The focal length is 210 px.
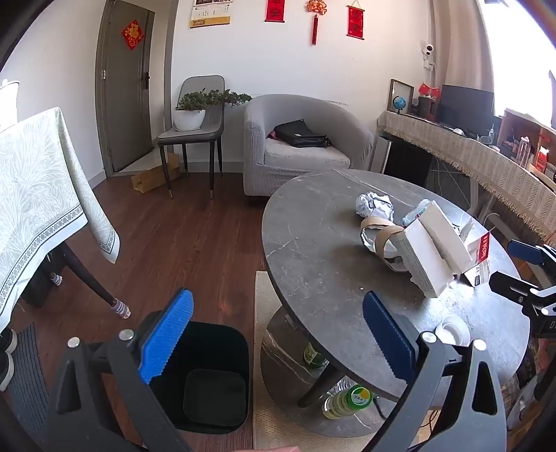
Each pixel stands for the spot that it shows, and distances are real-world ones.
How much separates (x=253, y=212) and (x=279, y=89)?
96.8 centimetres

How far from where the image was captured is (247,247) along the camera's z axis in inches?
39.44

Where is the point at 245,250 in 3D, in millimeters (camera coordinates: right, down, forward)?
(-144, 91, 986)

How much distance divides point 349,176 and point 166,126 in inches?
65.78

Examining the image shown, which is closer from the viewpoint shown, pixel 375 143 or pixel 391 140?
pixel 391 140

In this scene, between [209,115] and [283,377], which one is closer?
[283,377]

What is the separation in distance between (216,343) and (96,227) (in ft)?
1.338

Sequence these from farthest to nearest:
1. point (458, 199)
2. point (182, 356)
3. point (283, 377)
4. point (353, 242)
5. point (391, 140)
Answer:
point (391, 140), point (458, 199), point (182, 356), point (283, 377), point (353, 242)

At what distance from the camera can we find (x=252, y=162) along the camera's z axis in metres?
1.060

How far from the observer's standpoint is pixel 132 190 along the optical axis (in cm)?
142.4

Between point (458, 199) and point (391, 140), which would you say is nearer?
point (458, 199)

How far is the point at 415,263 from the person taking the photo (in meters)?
0.166

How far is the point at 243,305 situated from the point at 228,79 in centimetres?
152.5

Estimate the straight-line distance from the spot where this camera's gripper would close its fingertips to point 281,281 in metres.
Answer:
0.053

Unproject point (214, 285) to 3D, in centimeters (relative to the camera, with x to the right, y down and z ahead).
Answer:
(-24.5, 21.8, 80.3)

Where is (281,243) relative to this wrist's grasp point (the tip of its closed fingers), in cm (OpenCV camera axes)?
(0.6, -2.1, 9.4)

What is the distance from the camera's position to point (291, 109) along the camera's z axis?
136.3 centimetres

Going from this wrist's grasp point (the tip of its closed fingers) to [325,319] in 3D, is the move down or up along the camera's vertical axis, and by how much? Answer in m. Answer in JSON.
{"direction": "down", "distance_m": 0.034}

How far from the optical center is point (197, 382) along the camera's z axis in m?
0.476

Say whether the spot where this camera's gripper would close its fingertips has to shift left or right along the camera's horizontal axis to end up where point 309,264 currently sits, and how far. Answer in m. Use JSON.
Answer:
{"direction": "right", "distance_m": 0.032}

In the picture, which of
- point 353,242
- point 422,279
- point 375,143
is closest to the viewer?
point 422,279

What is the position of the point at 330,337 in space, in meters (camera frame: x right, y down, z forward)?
(0.040, 0.079, 0.140)

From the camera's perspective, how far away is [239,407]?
0.428m

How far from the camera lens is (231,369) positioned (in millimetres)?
516

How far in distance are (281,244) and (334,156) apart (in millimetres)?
1023

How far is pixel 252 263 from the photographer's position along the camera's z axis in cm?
92.0

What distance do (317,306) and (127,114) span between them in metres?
2.636
